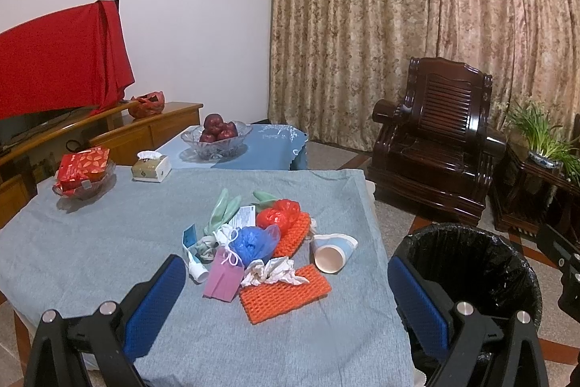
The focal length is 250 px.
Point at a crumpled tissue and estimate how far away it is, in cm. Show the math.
Location: (274, 271)
Endpoints: (273, 258), (274, 283)
Span in pixels = sqrt((274 - 273)**2 + (283 - 258)**2) = 25 px
True span ~ 3.9 cm
Distance = focal length * true span / span in pixels = 250 * 3.9 / 25 = 39.0 cm
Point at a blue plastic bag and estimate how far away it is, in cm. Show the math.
Location: (252, 243)
Endpoints: (250, 226), (260, 259)
Span in pixels = sqrt((260 - 250)**2 + (259 - 226)**2) = 34 px
True span ~ 5.5 cm
Distance = focal length * true span / span in pixels = 250 * 5.5 / 34 = 40.4 cm
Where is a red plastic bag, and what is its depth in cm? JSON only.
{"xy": [278, 213], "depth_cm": 42.0}
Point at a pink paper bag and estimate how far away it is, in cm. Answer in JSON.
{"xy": [224, 279], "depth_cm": 33.8}
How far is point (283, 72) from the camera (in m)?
2.51
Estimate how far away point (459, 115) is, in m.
1.47
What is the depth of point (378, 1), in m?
1.63
